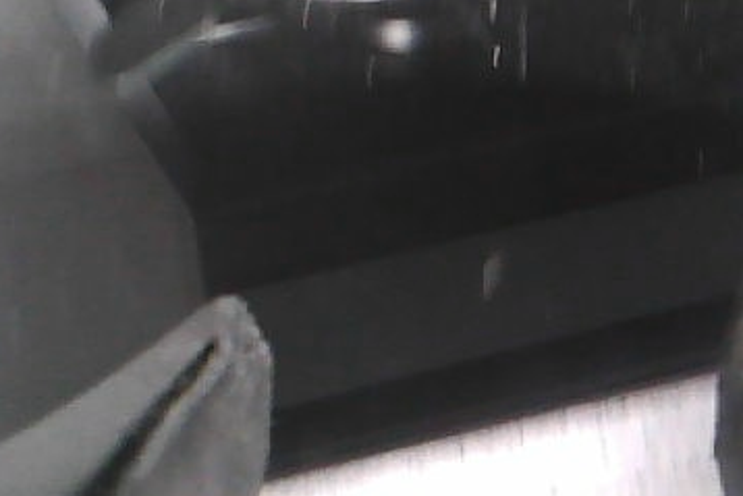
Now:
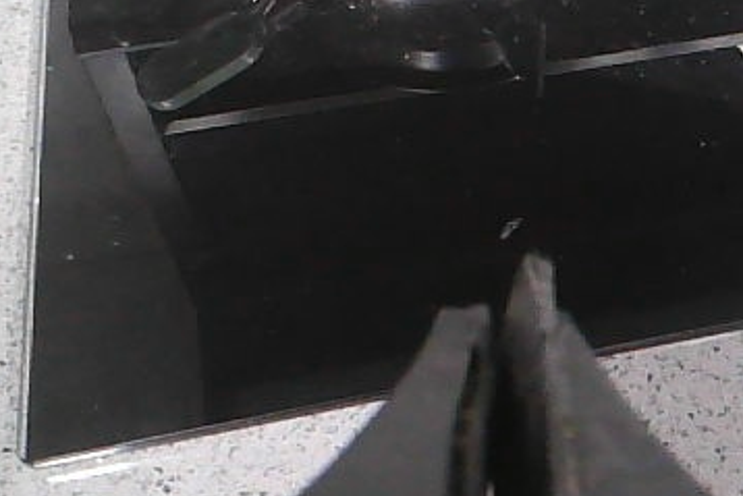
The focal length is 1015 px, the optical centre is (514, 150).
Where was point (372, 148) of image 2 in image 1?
[335, 175]
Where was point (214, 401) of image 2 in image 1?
hidden
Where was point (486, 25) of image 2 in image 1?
[458, 20]
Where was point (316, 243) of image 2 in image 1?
[278, 293]
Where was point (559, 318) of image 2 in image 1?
on the gripper
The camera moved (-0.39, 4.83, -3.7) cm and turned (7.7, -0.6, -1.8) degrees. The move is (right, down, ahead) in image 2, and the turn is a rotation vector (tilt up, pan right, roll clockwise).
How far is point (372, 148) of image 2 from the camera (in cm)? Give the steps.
In image 1: (335, 175)
Lens distortion: small
With the camera's turn undone = (335, 175) rotated by (-7.7, 0.6, 1.8) degrees = (341, 307)
Disparity in y = 307 − 148 = 159 px
Pixels from centre = 307 − 150 = 157 px
Depth = (focal length × move down − pixels from centre × move ahead) ÷ disparity = (1015 × 4.83 − 157 × (-3.7)) ÷ 159 = (4902.45 − (-580.9)) ÷ 159 = 5483.35 ÷ 159 = 34.5 cm
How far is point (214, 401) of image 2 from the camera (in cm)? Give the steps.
In image 1: hidden, so can't triangulate
Depth ≈ 29.3 cm
